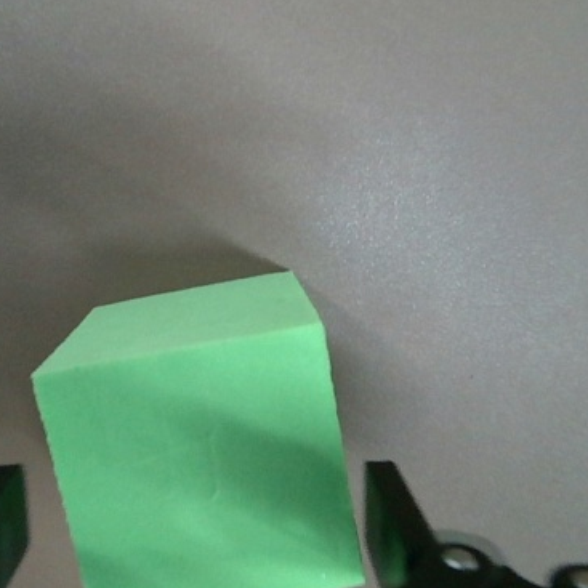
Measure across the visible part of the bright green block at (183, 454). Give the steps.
Real size ≈ 5.7 cm
Endpoints: (58, 477), (339, 426)
Size in pixels = sqrt((339 - 58)^2 + (477 - 426)^2) = 286 px
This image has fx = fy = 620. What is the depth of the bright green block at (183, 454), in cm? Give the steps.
Depth = focal length * real size / size in pixels = 620 * 5.7 / 286 = 12.4 cm
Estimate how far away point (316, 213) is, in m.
0.18
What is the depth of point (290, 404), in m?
0.12
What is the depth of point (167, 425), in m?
0.12
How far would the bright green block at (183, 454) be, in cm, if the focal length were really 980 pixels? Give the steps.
Depth = focal length * real size / size in pixels = 980 * 5.7 / 286 = 19.5 cm
